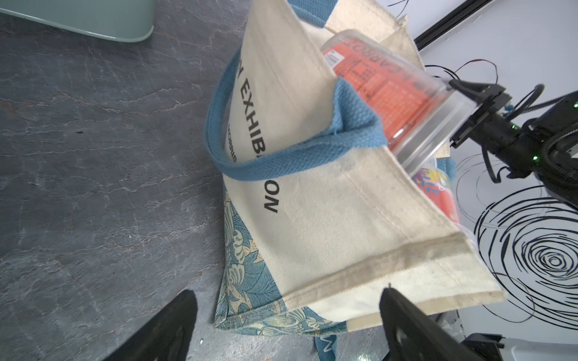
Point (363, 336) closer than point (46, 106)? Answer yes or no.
No.
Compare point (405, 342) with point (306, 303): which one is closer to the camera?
Point (405, 342).
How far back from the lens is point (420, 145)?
10.2 centimeters.
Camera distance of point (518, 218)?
53.2 centimeters.
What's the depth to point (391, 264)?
12.4 centimeters.
